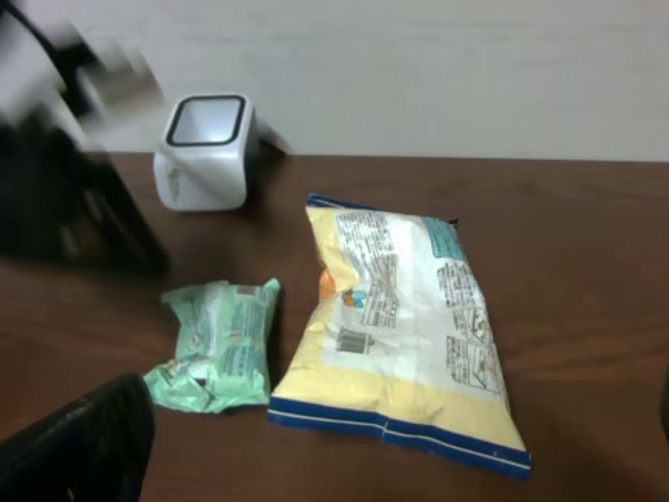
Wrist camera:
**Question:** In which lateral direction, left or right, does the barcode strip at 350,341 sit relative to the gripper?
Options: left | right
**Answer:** left

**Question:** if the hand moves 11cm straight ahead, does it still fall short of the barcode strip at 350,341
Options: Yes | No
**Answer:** Yes

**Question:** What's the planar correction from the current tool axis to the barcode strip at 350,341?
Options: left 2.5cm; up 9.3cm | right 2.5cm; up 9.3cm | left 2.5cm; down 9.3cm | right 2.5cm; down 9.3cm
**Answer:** left 2.5cm; down 9.3cm

